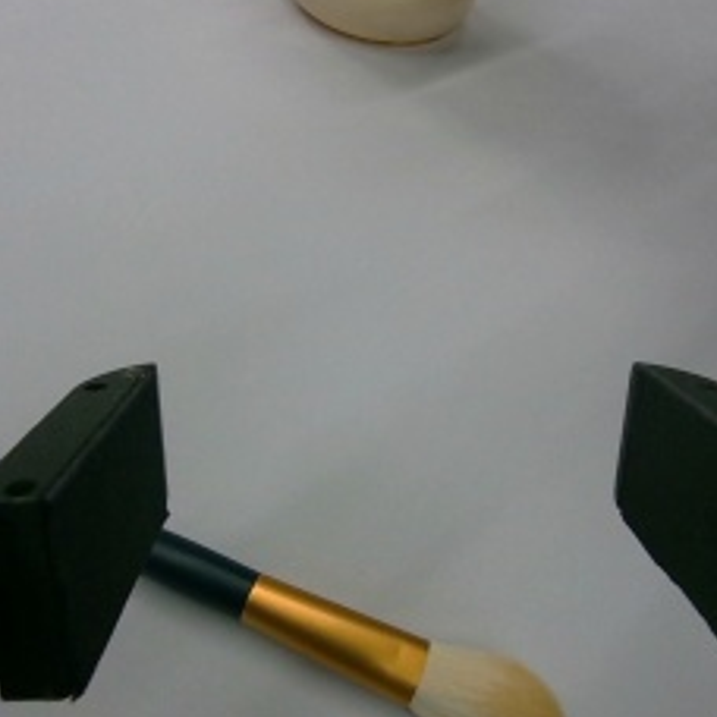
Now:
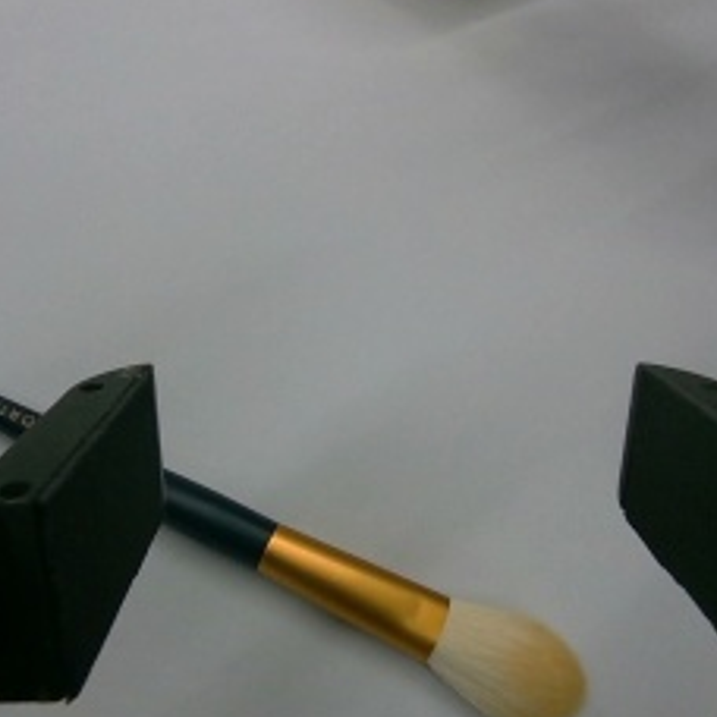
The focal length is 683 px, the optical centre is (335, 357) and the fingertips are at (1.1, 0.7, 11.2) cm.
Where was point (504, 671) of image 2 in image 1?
[485, 713]
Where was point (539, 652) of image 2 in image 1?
[518, 693]
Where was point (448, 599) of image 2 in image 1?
[427, 642]
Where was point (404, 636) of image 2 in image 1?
[385, 681]
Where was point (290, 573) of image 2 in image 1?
[272, 622]
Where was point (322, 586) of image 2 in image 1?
[303, 634]
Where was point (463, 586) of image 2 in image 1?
[441, 629]
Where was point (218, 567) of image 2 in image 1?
[201, 618]
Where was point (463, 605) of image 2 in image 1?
[442, 648]
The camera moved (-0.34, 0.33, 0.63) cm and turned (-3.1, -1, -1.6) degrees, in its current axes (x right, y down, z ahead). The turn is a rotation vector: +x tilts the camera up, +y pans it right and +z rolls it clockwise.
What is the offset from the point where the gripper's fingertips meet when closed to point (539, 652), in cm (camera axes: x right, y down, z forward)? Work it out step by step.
Same point in image 1: (518, 693)
Lens distortion: small
Corrected for the turn = (518, 693) rotated by (3.1, 1, 1.6) degrees = (517, 655)
Parallax in x = 517 − 539 = -22 px
Pixels from centre = 517 − 335 = 182 px
Depth = (focal length × move right − pixels from centre × move ahead) / parallax = (683 × (-0.34) − 182 × 0.63) / (-22) = (-232.22 − 114.66) / (-22) = -346.88 / (-22) = 15.8 cm
Right of the camera = (x − centre x) × depth / focal length = (539 − 335) × 15.8 / 683 = 4.7 cm
Down from the camera = (y − centre y) × depth / focal length = (652 − 357) × 15.8 / 683 = 6.8 cm
Offset = (right, down, depth) − fingertips = (4.7, 6.8, 15.8) − (1.1, 0.7, 11.2) = (3.6, 6.1, 4.6) cm
Between the fingers? no
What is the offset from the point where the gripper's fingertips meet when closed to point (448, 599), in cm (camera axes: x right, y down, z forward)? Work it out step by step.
Same point in image 1: (427, 642)
Lens distortion: small
Corrected for the turn = (427, 642) rotated by (3.1, 1, 1.6) degrees = (430, 603)
Parallax in x = 430 − 448 = -18 px
Pixels from centre = 430 − 335 = 95 px
Depth = (focal length × move right − pixels from centre × move ahead) / parallax = (683 × (-0.34) − 95 × 0.63) / (-18) = (-232.22 − 59.85) / (-18) = -292.07 / (-18) = 16.2 cm
Right of the camera = (x − centre x) × depth / focal length = (448 − 335) × 16.2 / 683 = 2.7 cm
Down from the camera = (y − centre y) × depth / focal length = (599 − 357) × 16.2 / 683 = 5.7 cm
Offset = (right, down, depth) − fingertips = (2.7, 5.7, 16.2) − (1.1, 0.7, 11.2) = (1.6, 5.0, 5.0) cm
Between the fingers? no
